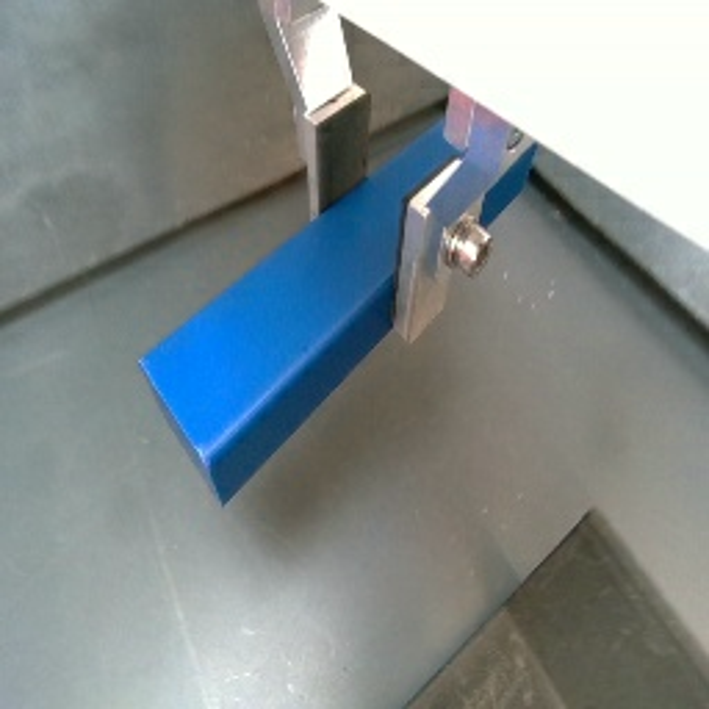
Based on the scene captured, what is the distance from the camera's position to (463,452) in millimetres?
188

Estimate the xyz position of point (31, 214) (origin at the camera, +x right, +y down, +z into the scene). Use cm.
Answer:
(-15.7, -5.4, 21.4)

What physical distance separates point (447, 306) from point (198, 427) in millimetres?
151

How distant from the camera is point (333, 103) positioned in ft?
0.461

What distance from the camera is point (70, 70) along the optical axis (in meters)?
0.213

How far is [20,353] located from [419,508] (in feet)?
0.655

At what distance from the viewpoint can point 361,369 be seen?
208 millimetres

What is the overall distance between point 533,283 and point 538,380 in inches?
1.89

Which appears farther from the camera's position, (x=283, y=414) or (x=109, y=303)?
(x=109, y=303)

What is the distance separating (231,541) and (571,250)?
21.3cm

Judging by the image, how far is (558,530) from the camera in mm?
173

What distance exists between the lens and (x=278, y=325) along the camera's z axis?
128 millimetres

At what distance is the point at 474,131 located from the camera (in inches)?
4.20

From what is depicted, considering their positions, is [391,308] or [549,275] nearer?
[391,308]

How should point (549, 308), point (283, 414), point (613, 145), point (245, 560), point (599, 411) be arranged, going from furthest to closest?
1. point (549, 308)
2. point (599, 411)
3. point (245, 560)
4. point (283, 414)
5. point (613, 145)

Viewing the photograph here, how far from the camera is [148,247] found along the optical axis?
0.239 meters

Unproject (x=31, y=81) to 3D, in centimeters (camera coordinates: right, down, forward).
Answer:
(-15.2, -10.0, 20.8)

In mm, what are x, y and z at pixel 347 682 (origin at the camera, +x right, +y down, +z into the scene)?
(1, 85, 149)

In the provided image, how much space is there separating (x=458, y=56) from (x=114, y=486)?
0.581 feet

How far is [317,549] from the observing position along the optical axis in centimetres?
17.0

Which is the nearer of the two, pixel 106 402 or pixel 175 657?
pixel 175 657

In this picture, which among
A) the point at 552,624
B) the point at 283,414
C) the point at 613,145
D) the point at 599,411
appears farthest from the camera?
the point at 599,411

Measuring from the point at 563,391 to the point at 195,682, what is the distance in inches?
7.04
